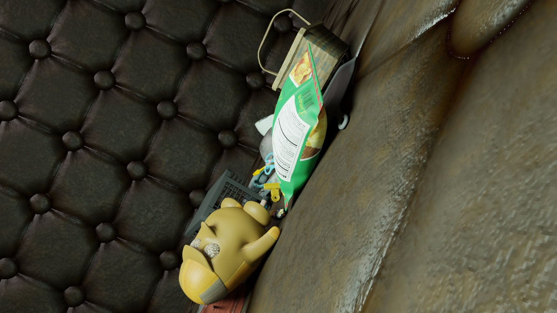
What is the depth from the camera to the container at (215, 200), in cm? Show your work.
Edge pixels: (238, 176), (186, 237)
Physical size parallel to the image plane ≈ 21.8 cm
Size in the image = √((238 − 186)² + (237 − 176)²) = 80 px
Focal length ≈ 400 px
Distance from the camera = focal length × physical size / size in the image = 400 × 21.8 / 80 = 109.0 cm
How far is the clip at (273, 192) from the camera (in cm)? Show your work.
Edge pixels: (275, 182), (275, 202)
Physical size parallel to the image plane ≈ 4.8 cm
Size in the image = 202 − 182 = 20 px
Distance from the camera = focal length × physical size / size in the image = 400 × 4.8 / 20 = 96.0 cm
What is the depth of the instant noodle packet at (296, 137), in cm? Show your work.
Edge pixels: (309, 45), (286, 210)
Physical size parallel to the image plane ≈ 31.4 cm
Size in the image = √((309 − 286)² + (210 − 45)²) = 167 px
Distance from the camera = focal length × physical size / size in the image = 400 × 31.4 / 167 = 75.2 cm
